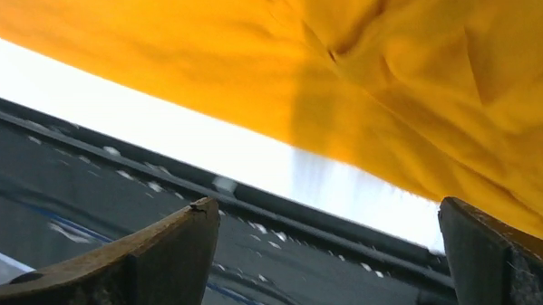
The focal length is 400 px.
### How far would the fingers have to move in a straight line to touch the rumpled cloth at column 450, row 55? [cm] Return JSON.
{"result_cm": 10.2}

